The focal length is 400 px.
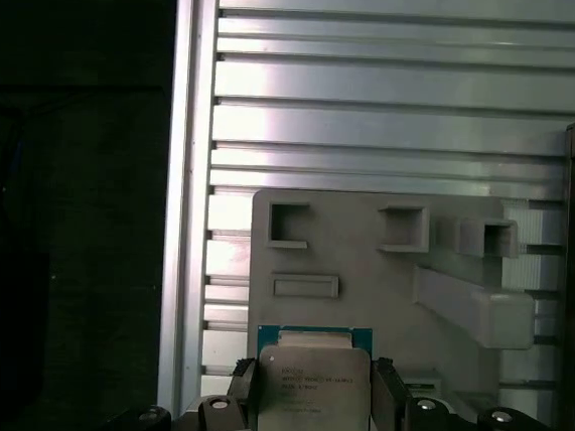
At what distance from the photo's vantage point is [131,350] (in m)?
1.186

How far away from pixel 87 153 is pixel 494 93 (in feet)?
3.826

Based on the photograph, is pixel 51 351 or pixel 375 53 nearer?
pixel 375 53

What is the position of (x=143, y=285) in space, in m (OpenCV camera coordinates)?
(-0.430, 0.209, 1.190)

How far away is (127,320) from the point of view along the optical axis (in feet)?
3.901

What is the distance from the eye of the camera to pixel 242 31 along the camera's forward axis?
14.08 inches

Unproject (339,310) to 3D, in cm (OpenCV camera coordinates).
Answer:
(4.5, 8.2, 34.2)

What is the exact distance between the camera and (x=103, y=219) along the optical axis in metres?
1.199

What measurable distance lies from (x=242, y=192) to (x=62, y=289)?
1.083 metres

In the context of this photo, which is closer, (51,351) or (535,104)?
(535,104)

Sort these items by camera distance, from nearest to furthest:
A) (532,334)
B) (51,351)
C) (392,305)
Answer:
1. (532,334)
2. (392,305)
3. (51,351)

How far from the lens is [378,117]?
1.156 ft

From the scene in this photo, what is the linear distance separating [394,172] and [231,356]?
0.217 m

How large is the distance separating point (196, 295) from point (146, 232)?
908 millimetres

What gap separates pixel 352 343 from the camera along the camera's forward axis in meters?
0.163

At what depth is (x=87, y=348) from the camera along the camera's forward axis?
1190 mm

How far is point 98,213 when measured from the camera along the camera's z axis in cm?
120.0

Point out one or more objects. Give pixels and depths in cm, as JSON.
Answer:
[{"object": "ribbed table", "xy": [373, 72], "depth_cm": 35.3}, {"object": "cpu", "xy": [315, 378], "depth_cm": 15.1}, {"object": "grey slotted block", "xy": [373, 274], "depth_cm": 34.2}]
